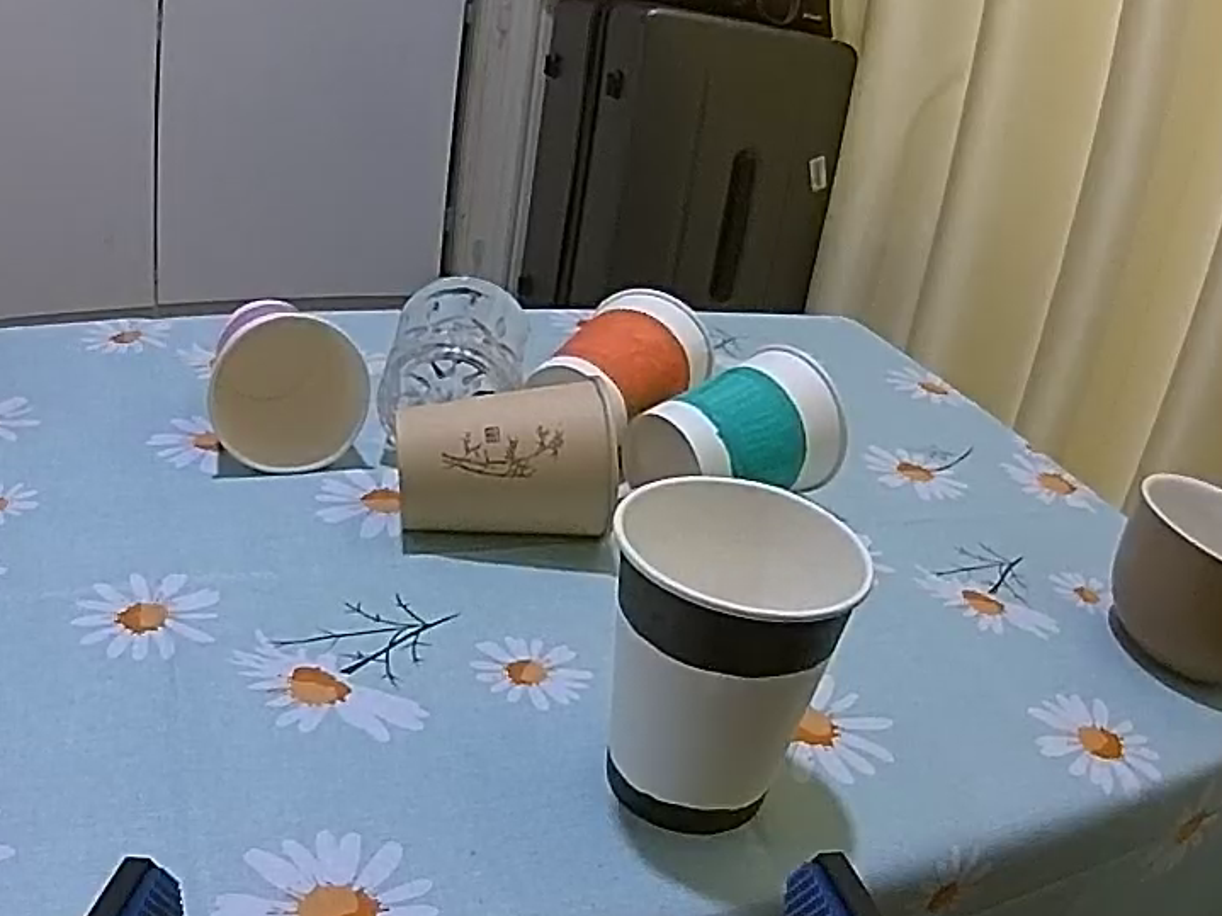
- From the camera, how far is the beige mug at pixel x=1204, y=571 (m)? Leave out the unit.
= 0.385
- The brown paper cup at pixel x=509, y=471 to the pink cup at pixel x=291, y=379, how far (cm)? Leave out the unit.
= 11.8
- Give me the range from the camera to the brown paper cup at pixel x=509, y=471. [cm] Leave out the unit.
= 42.2
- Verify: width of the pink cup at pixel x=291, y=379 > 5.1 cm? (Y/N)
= Y
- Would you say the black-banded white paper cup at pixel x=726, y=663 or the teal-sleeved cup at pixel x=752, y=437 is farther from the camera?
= teal-sleeved cup
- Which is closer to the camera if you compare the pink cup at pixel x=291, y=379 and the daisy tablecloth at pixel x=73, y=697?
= daisy tablecloth
